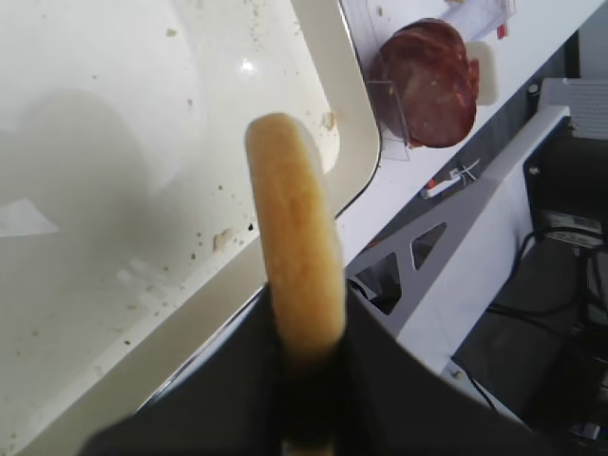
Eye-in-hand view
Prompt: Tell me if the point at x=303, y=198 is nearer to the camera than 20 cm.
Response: Yep

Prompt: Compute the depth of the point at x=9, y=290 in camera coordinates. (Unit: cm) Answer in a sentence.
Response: I'd estimate 17.9 cm.

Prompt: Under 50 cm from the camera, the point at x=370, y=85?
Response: Yep

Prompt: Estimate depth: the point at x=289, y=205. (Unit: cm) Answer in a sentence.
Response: It's 9.4 cm away.

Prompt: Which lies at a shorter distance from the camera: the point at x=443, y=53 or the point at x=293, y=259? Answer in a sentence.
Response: The point at x=293, y=259 is in front.

